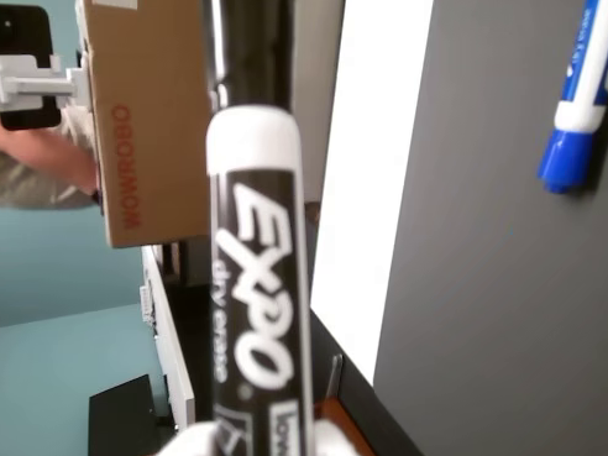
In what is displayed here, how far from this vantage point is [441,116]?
275 mm

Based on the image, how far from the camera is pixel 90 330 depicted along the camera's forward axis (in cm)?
236.4

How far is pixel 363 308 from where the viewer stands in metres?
0.391

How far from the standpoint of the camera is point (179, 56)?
543 mm

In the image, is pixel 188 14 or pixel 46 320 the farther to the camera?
pixel 46 320

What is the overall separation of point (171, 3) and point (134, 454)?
165.9cm

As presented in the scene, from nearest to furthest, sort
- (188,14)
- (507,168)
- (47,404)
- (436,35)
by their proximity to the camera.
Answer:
(507,168), (436,35), (188,14), (47,404)

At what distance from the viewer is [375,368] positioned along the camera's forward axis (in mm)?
388

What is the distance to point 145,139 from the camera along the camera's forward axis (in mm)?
565

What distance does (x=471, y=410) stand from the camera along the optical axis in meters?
0.282

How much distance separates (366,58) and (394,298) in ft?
0.629

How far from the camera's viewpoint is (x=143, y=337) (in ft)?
7.786

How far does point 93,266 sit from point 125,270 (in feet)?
0.579

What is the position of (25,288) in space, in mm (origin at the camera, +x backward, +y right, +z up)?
(-2256, -1520, -332)

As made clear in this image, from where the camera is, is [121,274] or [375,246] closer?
[375,246]

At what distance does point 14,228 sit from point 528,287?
2.478 metres

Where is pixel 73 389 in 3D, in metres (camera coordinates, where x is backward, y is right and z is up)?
(-2.000, -1.102, -0.776)

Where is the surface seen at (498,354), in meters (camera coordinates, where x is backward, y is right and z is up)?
(-0.256, 0.111, -0.072)

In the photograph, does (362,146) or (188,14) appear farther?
(188,14)

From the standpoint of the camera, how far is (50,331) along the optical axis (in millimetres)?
2305

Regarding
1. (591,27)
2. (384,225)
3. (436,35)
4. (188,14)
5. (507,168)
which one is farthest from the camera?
(188,14)

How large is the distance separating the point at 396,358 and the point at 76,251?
2.358 metres

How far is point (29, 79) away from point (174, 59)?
0.638 feet
